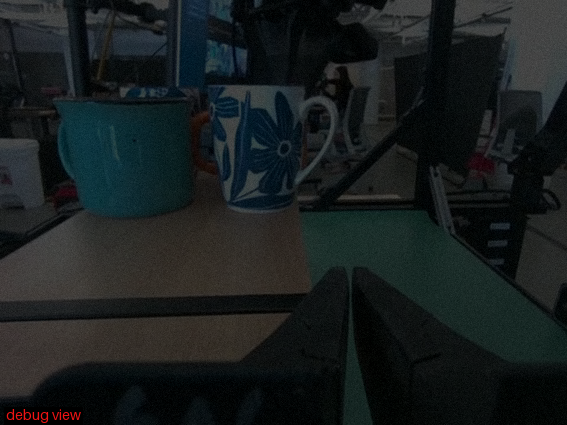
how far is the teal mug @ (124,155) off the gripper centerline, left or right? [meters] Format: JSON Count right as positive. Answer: {"right_m": -0.16}
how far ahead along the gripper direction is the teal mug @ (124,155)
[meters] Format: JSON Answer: {"value_m": 0.20}
